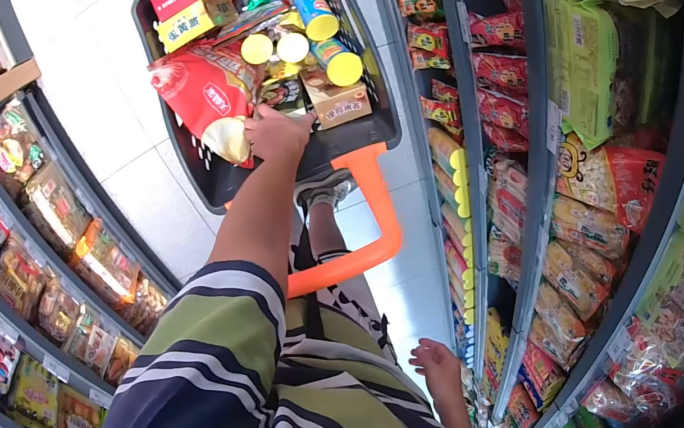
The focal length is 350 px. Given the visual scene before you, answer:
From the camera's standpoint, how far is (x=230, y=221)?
331 mm

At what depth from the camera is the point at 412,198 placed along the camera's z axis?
155.1 cm

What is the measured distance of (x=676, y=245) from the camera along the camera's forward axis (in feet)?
0.918

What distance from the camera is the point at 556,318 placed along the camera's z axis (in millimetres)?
713

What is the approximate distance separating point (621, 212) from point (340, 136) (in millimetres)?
558

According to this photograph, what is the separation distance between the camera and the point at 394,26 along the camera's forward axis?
98.2 cm

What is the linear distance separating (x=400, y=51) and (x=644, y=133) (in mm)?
789

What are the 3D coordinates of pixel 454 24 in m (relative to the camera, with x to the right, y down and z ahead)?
(0.249, -0.450, 0.691)

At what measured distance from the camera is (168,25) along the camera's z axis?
0.534 m

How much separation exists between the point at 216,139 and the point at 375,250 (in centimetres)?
37.7

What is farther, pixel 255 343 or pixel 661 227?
pixel 661 227

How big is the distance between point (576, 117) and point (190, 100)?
25.98 inches

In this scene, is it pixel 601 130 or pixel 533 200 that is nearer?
pixel 601 130

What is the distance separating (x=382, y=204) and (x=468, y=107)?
0.497 metres

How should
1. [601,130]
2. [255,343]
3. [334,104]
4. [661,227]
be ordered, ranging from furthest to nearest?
1. [334,104]
2. [601,130]
3. [661,227]
4. [255,343]

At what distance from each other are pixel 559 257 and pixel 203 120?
0.796 meters

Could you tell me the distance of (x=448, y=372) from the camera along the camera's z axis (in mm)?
523

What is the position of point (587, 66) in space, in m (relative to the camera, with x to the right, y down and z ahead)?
(0.333, -0.219, 0.360)

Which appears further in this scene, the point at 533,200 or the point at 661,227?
the point at 533,200

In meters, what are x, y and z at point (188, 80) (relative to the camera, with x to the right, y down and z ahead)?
(-0.282, -0.249, 0.557)

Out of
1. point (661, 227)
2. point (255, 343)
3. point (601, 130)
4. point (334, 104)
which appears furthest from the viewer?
point (334, 104)

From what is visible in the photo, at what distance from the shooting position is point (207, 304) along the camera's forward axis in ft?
0.709

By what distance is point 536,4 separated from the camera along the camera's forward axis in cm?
39.5
